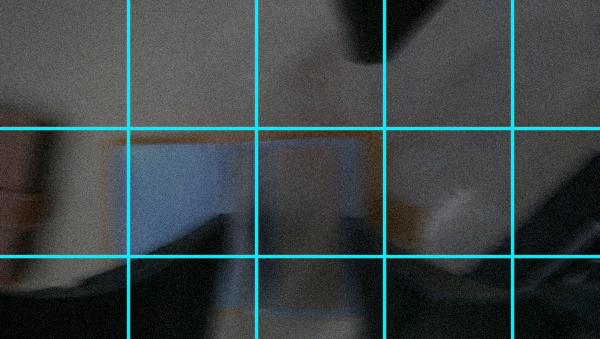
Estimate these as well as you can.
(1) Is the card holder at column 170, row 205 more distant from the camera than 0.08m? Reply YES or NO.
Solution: YES
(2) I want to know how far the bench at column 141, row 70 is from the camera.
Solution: 0.185m
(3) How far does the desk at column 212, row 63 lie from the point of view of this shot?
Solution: 0.180m
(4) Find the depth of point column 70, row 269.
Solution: 0.187m
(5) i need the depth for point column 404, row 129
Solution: 0.170m
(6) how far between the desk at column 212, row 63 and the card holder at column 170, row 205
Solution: 0.086m
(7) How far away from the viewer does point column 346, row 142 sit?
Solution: 0.172m
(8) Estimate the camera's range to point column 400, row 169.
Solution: 0.170m
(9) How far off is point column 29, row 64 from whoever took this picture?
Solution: 0.192m
